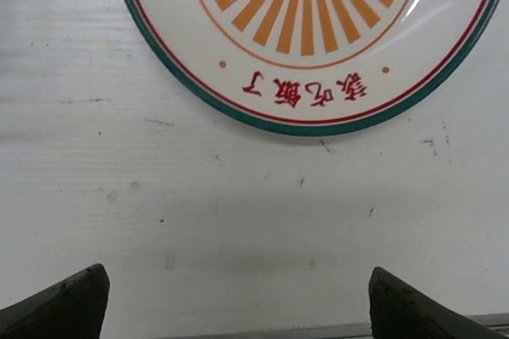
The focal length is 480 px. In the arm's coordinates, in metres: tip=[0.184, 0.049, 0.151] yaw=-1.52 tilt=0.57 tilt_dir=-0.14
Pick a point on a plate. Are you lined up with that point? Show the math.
Plate: pixel (308, 30)
Spot straight below the gripper: (217, 174)
Error right in the picture ~ 0.048 m
Error up in the picture ~ 0.081 m
Picture right, in the arm's axes = (cos(yaw), sin(yaw)) = (cos(-1.52), sin(-1.52)) = (0.051, -0.999)
Picture up, in the arm's axes = (-sin(yaw), cos(yaw)) = (0.999, 0.051)
Move = error right * picture right + error up * picture up = 0.048 * (0.051, -0.999) + 0.081 * (0.999, 0.051) = (0.083, -0.044) m
Target = tip + move = (0.184, 0.049) + (0.083, -0.044) = (0.267, 0.005) m
Length of the move = sqrt(0.083**2 + (-0.044)**2) = 0.094 m
Lined up (within 0.02 m)? 0.094 >= 0.02, so no
